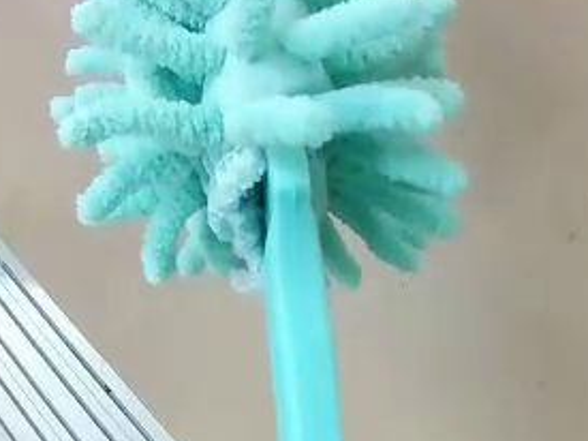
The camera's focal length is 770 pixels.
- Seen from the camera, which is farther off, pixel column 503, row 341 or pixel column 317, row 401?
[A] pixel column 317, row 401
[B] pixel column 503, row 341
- [B] pixel column 503, row 341
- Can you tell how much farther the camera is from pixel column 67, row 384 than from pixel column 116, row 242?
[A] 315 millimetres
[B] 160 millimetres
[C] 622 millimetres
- [B] 160 millimetres
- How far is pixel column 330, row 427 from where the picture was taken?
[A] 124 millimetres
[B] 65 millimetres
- [A] 124 millimetres
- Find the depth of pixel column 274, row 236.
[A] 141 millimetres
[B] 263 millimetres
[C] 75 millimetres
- [A] 141 millimetres
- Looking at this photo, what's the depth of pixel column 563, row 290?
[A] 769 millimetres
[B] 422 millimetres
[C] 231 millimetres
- [B] 422 millimetres
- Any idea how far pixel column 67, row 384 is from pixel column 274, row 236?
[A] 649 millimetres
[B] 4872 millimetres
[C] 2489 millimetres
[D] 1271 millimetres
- [A] 649 millimetres
